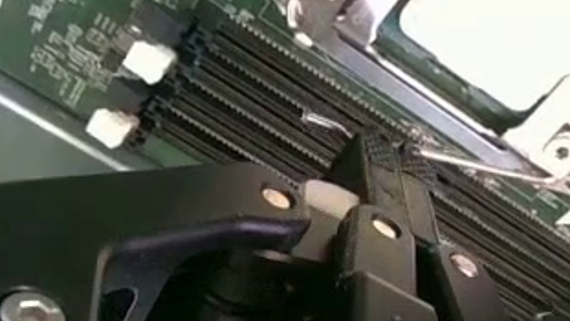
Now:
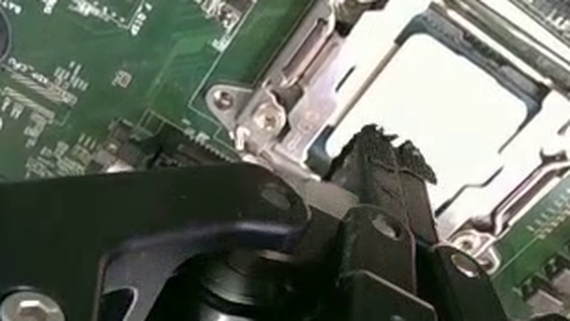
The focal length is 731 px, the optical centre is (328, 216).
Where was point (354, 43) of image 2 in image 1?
out of view
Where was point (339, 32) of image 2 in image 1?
out of view
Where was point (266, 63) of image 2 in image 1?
out of view
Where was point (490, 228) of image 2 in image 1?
out of view
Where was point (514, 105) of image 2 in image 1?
out of view
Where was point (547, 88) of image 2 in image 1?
out of view
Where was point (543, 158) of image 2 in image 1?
out of view
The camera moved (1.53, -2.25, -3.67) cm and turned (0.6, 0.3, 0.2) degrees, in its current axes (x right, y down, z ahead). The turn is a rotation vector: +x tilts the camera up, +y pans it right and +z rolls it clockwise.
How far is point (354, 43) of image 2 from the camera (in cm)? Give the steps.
Same point in image 1: out of view, so can't triangulate
Depth ≈ 18.1 cm
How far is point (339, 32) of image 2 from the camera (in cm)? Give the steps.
Same point in image 1: out of view, so can't triangulate
Depth ≈ 18.2 cm
